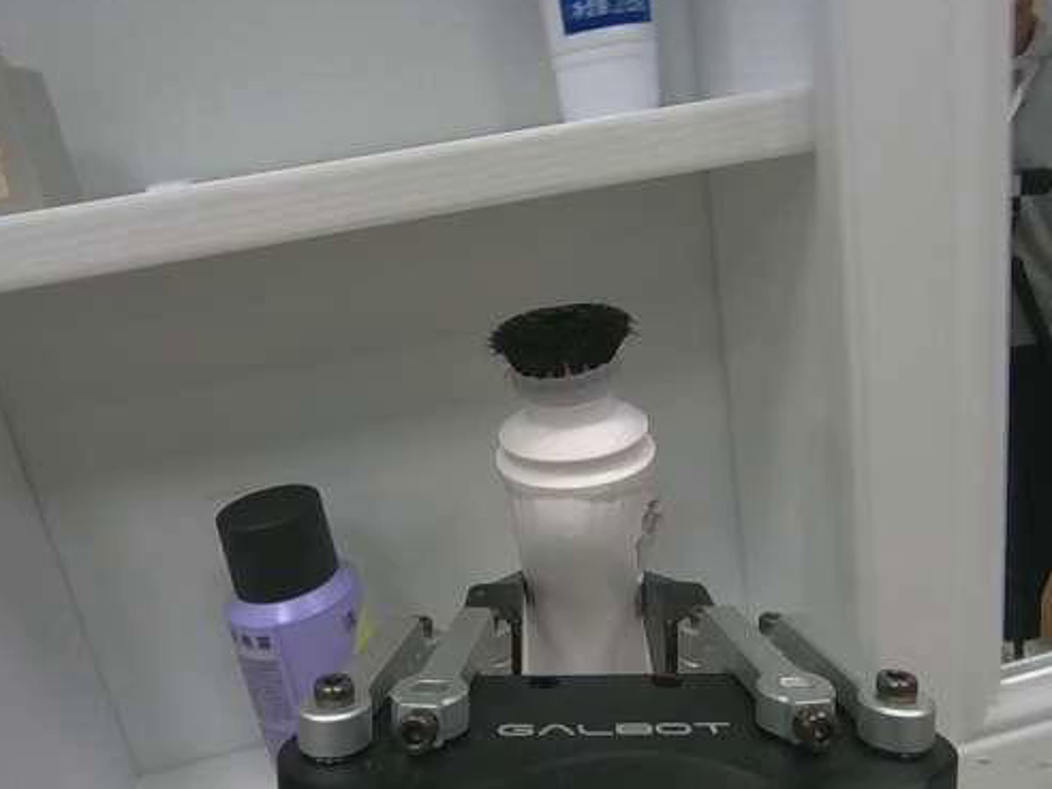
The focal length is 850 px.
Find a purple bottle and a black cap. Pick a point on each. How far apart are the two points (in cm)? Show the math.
Purple bottle: at (294, 610), depth ~ 25.3 cm
Black cap: at (274, 531), depth ~ 24.9 cm
Difference in the image plane ~ 2.5 cm
Depth difference = 25.3 - 24.9 = 0.4 cm
Distance = sqrt(difference in the image plane**2 + depth difference**2) = sqrt(2.5**2 + 0.4**2) = 2.5 cm
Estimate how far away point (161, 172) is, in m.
0.26
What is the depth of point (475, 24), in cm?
26.7
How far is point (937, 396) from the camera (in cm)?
22.5
